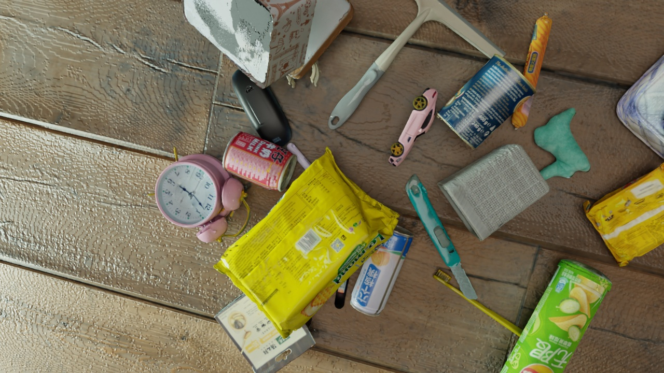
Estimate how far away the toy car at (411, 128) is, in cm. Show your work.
Endpoints: (434, 88), (396, 166)
Actual size ≈ 12.3 cm
Size in pixels = √((434 − 396)² + (166 − 88)²) = 87 px
Focal length ≈ 480 px
Depth = focal length × actual size ÷ size in pixels = 480 × 12.3 ÷ 87 = 67.9 cm
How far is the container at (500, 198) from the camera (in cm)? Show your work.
Endpoints: (457, 214), (532, 162)
Actual size ≈ 12.8 cm
Size in pixels = √((532 − 457)² + (214 − 162)²) = 91 px
Depth = focal length × actual size ÷ size in pixels = 480 × 12.8 ÷ 91 = 67.5 cm
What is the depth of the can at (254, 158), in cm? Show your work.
Endpoints: (226, 146), (292, 174)
Actual size ≈ 10.8 cm
Size in pixels = √((292 − 226)² + (174 − 146)²) = 72 px
Depth = focal length × actual size ÷ size in pixels = 480 × 10.8 ÷ 72 = 72.0 cm
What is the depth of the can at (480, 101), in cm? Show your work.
Endpoints: (454, 132), (519, 70)
Actual size ≈ 12.3 cm
Size in pixels = √((519 − 454)² + (132 − 70)²) = 90 px
Depth = focal length × actual size ÷ size in pixels = 480 × 12.3 ÷ 90 = 65.6 cm
